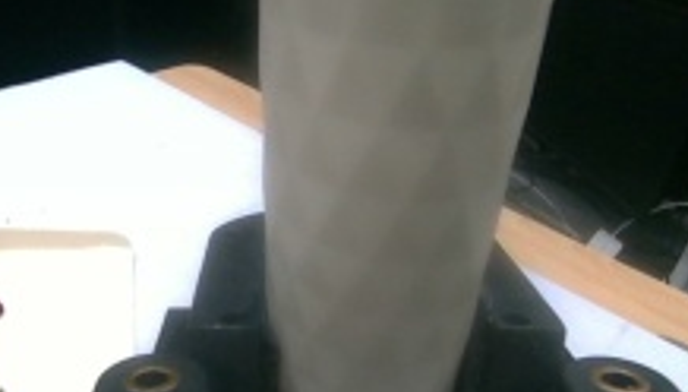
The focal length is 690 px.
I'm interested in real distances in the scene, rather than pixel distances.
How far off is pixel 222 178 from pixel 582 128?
156.1 cm

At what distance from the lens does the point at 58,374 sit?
0.32 m

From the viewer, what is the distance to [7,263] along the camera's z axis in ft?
1.25

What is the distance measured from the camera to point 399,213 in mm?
64

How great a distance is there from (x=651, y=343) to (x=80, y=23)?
3.805 ft

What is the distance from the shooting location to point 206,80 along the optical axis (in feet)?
2.34

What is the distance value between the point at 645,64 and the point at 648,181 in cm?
27.9

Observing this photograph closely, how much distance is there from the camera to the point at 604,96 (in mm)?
1817

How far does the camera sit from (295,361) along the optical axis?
0.08 meters

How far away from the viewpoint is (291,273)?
0.07m

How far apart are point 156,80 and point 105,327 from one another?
34.2 centimetres

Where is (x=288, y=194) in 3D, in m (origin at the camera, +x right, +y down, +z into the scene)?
(-0.006, 0.000, 0.068)

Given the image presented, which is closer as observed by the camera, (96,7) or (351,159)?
(351,159)

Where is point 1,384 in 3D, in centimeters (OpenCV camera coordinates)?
(-16.3, 8.9, 30.8)

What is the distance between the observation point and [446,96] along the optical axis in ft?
0.19

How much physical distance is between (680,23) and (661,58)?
0.08 metres

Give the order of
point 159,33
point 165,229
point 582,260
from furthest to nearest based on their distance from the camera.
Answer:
point 159,33, point 582,260, point 165,229

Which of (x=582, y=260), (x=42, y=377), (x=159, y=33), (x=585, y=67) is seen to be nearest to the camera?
(x=42, y=377)

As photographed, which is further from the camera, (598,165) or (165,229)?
(598,165)

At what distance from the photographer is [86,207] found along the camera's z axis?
450 millimetres

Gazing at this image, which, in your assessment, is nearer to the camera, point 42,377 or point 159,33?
point 42,377

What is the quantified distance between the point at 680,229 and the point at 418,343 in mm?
1831

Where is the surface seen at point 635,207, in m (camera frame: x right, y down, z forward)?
(0.730, 0.032, 1.791)
